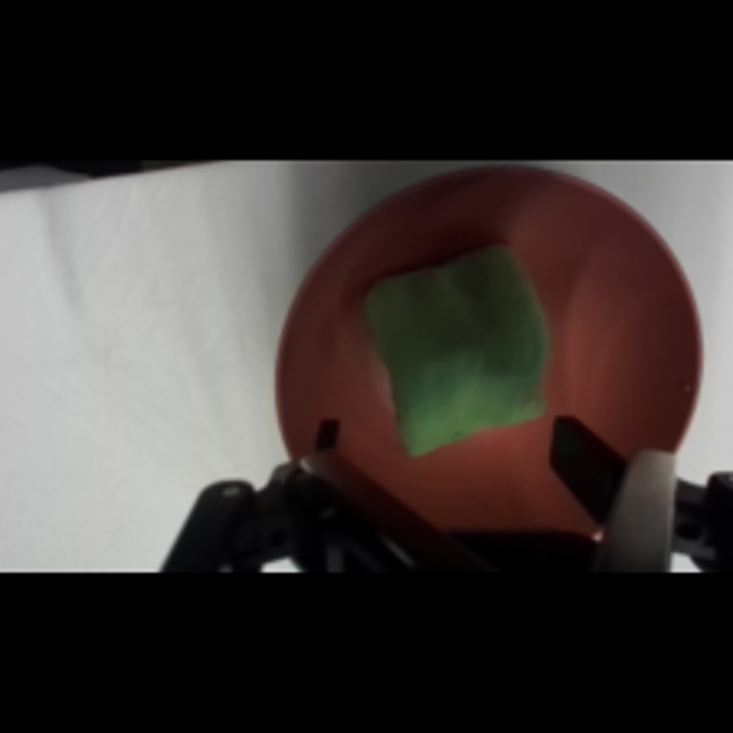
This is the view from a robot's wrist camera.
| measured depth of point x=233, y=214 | 199 millimeters |
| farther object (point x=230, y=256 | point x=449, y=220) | Point x=230, y=256 |
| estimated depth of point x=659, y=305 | 168 millimeters |
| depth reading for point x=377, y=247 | 174 millimeters |
